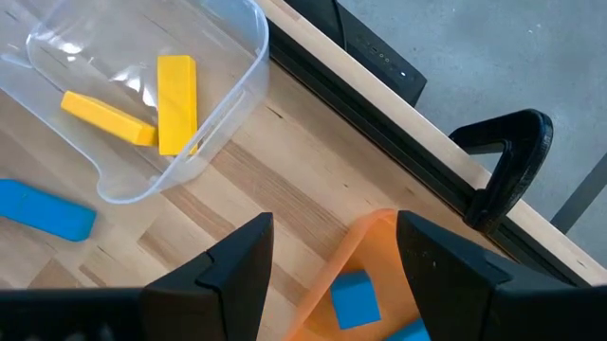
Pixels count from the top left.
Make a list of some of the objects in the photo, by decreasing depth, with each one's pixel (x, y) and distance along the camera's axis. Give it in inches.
- black electronic device: [329, 17]; 24.1 in
- clear plastic bin: [107, 50]; 9.9 in
- orange plastic bin: [370, 243]; 9.9 in
- blue block: [21, 203]; 9.2 in
- yellow block: [177, 110]; 9.1 in
- blue block: [355, 304]; 8.6 in
- black clamp handle: [524, 137]; 8.6 in
- yellow block: [93, 111]; 8.6 in

